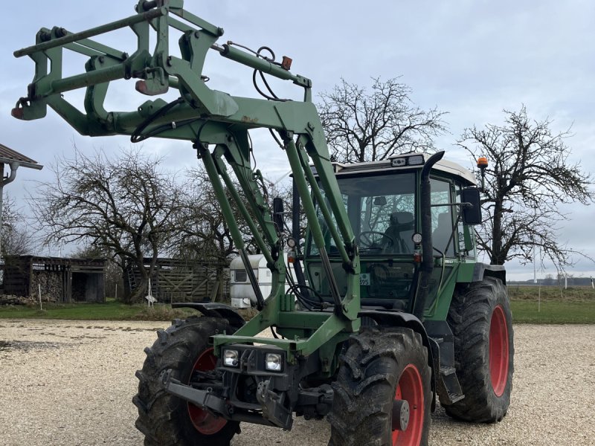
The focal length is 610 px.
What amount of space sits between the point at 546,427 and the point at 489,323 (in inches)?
46.8

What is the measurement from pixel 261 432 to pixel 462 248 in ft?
9.88

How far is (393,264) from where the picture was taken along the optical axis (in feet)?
20.1

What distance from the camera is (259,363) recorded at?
4422mm

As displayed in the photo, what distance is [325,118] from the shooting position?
20.5 m

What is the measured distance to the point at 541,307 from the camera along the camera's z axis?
2470cm

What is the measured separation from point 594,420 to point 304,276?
3.42m

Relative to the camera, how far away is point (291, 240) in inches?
235

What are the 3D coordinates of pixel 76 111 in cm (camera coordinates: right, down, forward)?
(-147, -74, 404)

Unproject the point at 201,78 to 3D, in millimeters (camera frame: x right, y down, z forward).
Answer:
(-618, -929, 3908)

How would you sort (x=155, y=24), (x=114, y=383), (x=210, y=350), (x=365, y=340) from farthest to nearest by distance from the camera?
(x=114, y=383)
(x=210, y=350)
(x=365, y=340)
(x=155, y=24)

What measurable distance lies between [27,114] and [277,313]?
8.76ft

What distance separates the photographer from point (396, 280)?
20.1 ft

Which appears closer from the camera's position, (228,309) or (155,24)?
(155,24)

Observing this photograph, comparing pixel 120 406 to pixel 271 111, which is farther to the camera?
pixel 120 406

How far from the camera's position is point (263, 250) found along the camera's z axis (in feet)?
17.5

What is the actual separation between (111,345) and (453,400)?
946 centimetres

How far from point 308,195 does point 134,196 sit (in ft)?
74.5

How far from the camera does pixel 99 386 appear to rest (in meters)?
8.69

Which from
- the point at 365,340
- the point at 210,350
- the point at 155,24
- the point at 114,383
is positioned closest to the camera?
the point at 155,24

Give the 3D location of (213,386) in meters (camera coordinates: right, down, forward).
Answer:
(-0.64, 1.26, 4.69)

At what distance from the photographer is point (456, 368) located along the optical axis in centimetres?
604
